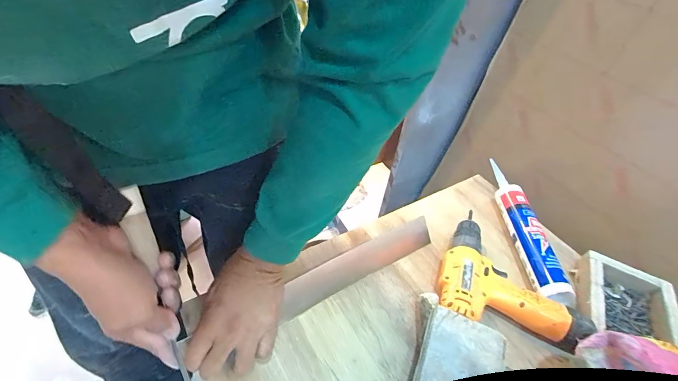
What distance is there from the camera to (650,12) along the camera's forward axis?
50.1cm

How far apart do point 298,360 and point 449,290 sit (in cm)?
22.0

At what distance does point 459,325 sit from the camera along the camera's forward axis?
0.41 m

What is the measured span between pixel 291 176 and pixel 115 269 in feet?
0.60

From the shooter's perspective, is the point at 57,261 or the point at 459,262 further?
the point at 459,262

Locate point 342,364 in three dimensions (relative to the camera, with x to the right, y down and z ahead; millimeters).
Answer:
(4, 216, 420)

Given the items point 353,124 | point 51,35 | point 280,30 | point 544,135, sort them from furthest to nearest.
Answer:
1. point 544,135
2. point 280,30
3. point 353,124
4. point 51,35

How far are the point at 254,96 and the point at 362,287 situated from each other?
0.31 meters

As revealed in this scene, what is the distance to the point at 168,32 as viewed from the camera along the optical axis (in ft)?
0.75

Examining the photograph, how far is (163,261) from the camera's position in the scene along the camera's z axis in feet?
1.19

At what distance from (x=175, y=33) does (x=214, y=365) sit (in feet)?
1.06

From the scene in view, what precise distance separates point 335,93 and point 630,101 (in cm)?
58.9

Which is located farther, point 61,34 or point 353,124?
point 353,124

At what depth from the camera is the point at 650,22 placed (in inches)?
20.07

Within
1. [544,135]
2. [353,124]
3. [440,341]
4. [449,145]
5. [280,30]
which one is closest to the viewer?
[353,124]

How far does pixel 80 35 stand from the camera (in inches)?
7.84

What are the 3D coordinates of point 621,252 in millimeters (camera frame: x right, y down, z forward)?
(492, 107, 589)

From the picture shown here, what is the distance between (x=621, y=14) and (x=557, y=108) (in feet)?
0.60

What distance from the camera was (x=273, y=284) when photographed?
0.41m

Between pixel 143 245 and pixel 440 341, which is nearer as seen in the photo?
pixel 143 245

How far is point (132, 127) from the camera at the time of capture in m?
0.34

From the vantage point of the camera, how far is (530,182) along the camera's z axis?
726 mm

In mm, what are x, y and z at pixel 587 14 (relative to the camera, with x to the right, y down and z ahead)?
(426, -302, 579)
